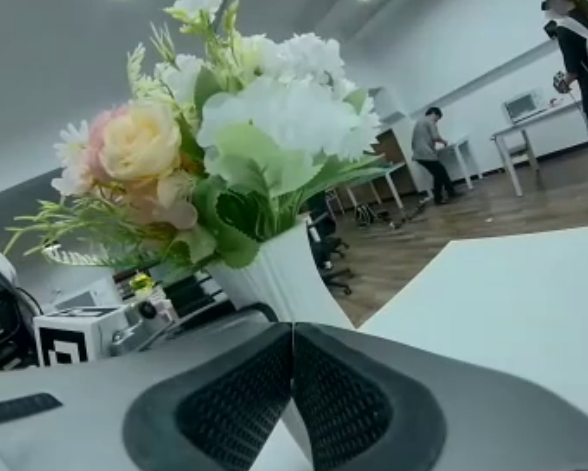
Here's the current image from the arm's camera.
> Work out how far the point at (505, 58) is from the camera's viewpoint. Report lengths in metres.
2.323 m.
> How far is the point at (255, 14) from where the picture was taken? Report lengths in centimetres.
235.8 cm.
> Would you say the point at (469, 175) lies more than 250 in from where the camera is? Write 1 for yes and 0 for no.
0
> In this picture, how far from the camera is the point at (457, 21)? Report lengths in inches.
97.1 in.
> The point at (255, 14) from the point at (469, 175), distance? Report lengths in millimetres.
3784 mm.
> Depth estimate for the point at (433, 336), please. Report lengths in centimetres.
51.1 cm.
